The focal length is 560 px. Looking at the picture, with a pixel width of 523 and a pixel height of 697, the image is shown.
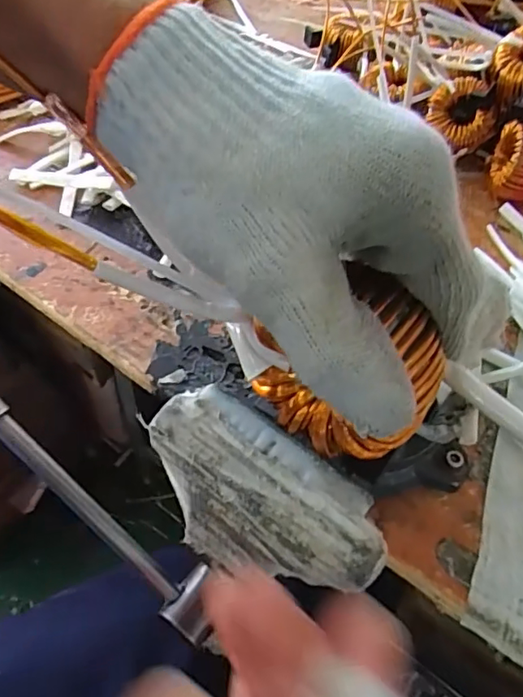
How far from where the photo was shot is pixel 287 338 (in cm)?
16.8

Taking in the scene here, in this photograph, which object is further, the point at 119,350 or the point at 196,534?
the point at 119,350

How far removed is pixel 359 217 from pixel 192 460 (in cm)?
11.9

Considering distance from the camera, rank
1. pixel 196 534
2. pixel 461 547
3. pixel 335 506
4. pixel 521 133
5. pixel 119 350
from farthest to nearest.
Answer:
1. pixel 521 133
2. pixel 119 350
3. pixel 461 547
4. pixel 196 534
5. pixel 335 506

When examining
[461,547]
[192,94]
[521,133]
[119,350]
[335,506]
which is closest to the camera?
[192,94]

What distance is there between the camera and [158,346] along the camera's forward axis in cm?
41.3

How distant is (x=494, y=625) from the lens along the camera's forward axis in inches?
12.24

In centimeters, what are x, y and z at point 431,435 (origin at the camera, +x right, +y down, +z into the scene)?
(7.9, 4.0, 26.0)

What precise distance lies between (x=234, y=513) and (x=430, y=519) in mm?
177

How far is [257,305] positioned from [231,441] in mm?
79

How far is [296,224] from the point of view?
0.160 metres

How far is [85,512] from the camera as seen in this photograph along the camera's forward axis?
24.6 cm

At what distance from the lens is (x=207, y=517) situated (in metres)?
0.224

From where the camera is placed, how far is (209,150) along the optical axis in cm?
16.0

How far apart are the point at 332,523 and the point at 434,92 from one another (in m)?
0.515

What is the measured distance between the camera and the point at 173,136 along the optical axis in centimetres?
16.2

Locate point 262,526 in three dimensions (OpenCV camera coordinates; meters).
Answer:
(0.000, 0.069, 0.214)

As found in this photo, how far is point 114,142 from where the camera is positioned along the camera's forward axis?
178 mm

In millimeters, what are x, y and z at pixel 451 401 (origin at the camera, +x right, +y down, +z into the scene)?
(85, 24, 247)

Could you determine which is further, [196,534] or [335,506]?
[196,534]

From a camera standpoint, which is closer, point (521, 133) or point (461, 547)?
point (461, 547)

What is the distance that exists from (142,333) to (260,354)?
0.231 meters

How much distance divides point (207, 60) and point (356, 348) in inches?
3.74
